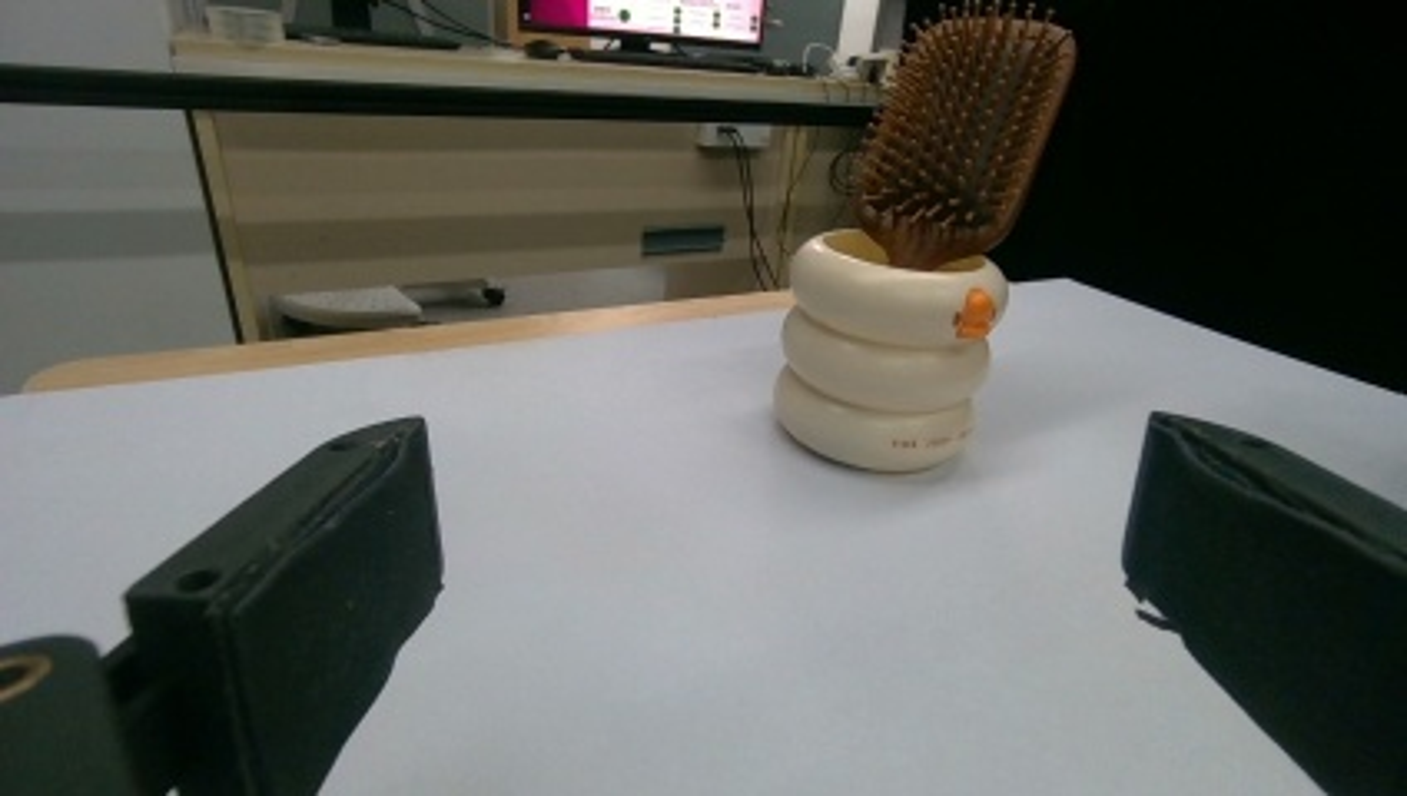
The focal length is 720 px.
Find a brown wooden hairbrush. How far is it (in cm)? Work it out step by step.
Position in the image: (963, 131)
Edges: (884, 107), (1035, 165)
Apparent size = √((1035 − 884)² + (165 − 107)²) = 162 px
Actual size ≈ 7.8 cm
Depth = focal length × actual size ÷ apparent size = 720 × 7.8 ÷ 162 = 34.7 cm
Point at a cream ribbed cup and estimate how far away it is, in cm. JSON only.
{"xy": [890, 353], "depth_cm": 32.1}
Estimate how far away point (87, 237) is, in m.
1.103
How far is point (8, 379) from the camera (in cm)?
111.8
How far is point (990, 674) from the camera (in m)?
0.237
